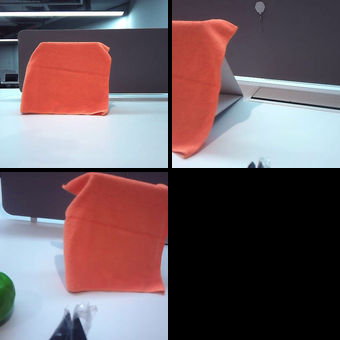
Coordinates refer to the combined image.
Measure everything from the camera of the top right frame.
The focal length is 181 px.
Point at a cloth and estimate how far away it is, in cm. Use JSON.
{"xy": [180, 79], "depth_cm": 35.6}
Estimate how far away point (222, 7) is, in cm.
58.1
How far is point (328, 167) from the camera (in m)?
0.310
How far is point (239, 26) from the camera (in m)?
0.594
